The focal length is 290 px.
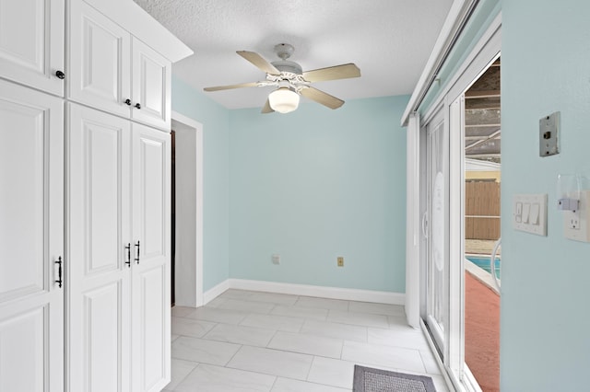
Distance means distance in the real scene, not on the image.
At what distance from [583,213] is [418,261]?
241cm

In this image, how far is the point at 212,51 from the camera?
2514 mm

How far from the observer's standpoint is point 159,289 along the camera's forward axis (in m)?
1.87

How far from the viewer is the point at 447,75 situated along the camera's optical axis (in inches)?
81.9

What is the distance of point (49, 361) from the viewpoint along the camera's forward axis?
3.92 feet

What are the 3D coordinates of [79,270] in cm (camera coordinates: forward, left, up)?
(133, 99, -34)

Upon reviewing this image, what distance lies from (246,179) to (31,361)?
3.13 meters

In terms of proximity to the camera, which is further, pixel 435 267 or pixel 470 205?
pixel 435 267

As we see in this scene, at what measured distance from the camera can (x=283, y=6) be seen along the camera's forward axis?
6.29 ft

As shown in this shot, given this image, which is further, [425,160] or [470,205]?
[425,160]

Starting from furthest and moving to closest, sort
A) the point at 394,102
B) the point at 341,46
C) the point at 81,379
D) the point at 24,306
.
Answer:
the point at 394,102 > the point at 341,46 > the point at 81,379 > the point at 24,306

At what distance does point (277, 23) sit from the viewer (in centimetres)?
209

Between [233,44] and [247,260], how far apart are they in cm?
279

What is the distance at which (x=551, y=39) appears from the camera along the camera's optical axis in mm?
823

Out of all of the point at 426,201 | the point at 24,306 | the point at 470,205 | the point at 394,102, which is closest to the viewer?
the point at 24,306

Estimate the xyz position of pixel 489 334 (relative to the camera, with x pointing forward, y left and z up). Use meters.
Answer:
(2.30, -1.55, -1.11)

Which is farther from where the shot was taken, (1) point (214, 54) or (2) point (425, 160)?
(2) point (425, 160)

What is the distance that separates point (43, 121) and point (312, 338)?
2.55m

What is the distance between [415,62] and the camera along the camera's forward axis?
8.83ft

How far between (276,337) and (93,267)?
1.85m

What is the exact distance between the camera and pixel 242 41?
233 cm

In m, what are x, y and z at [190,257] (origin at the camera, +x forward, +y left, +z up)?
(3.51, 1.27, -0.75)

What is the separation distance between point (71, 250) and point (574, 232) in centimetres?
179
